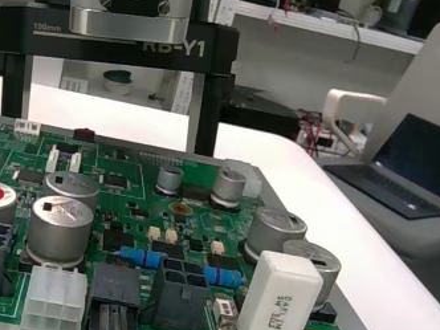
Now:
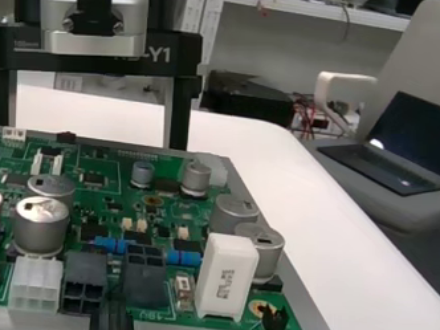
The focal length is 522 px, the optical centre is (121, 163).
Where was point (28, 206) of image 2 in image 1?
[47, 206]
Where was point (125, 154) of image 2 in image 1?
[147, 157]
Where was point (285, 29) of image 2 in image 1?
[294, 45]
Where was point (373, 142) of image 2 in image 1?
[379, 163]
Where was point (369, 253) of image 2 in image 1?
[385, 277]
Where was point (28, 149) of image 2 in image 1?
[42, 144]
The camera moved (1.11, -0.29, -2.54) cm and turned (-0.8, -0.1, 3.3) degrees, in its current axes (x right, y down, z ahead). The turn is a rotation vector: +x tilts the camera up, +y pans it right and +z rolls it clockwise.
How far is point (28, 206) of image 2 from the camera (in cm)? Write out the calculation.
In image 1: (47, 206)
Lens distortion: small
With the camera's turn undone = (47, 206) rotated by (0.8, 0.1, -3.3) degrees = (50, 203)
Shift in x = 50 - 28 = 22 px
Pixels from centre = 50 - 121 = -71 px
Depth = (focal length * move right - pixels from centre * move ahead) / shift = (522 * 1.11 - (-71) * (-2.54)) / 22 = (579.42 - 180.34) / 22 = 399.08 / 22 = 18.1 cm
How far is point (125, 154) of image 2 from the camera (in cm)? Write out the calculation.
In image 1: (147, 157)
Lens distortion: small
With the camera's turn undone = (147, 157) rotated by (0.8, 0.1, -3.3) degrees = (147, 148)
Shift in x = 147 - 125 = 22 px
Pixels from centre = 147 - 121 = 26 px
Depth = (focal length * move right - pixels from centre * move ahead) / shift = (522 * 1.11 - 26 * (-2.54)) / 22 = (579.42 - (-66.04)) / 22 = 645.46 / 22 = 29.3 cm
